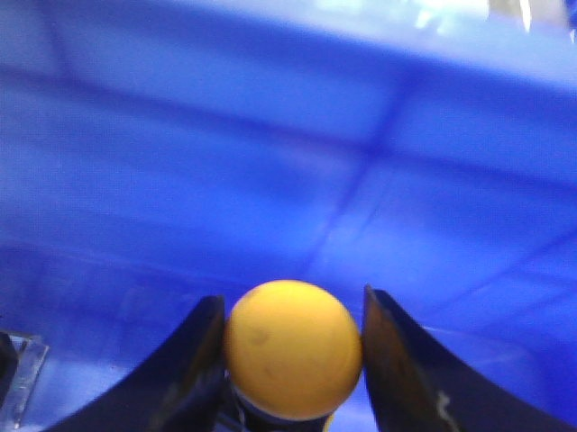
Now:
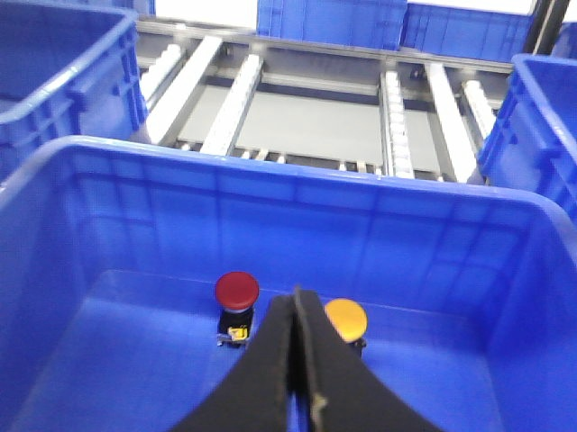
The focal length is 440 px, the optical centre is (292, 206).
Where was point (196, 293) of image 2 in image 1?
out of view
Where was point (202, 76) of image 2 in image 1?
out of view
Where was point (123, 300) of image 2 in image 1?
out of view
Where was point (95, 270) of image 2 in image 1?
out of view
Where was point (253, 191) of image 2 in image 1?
out of view
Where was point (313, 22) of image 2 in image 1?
out of view
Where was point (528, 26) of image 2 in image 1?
out of view
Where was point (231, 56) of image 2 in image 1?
out of view
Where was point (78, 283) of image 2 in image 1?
out of view
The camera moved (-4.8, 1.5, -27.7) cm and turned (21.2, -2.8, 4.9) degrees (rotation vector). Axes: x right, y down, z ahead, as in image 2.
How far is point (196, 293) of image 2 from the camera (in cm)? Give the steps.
Same point in image 1: out of view, so can't triangulate
Depth by eye ≈ 45.0 cm
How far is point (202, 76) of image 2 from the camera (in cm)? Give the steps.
Same point in image 1: out of view, so can't triangulate
Depth by eye ≈ 81.8 cm
